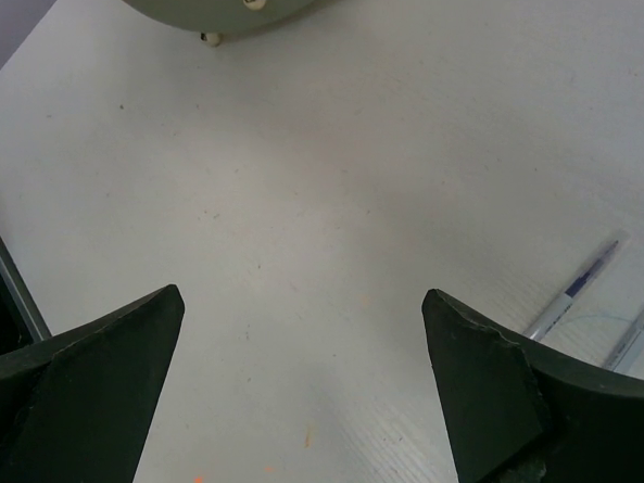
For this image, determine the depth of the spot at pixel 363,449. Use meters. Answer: 0.281
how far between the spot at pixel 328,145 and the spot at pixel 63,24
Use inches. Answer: 17.7
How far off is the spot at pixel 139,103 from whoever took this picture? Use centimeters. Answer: 45.9
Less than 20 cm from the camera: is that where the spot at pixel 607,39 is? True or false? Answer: false
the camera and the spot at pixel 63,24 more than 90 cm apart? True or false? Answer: false
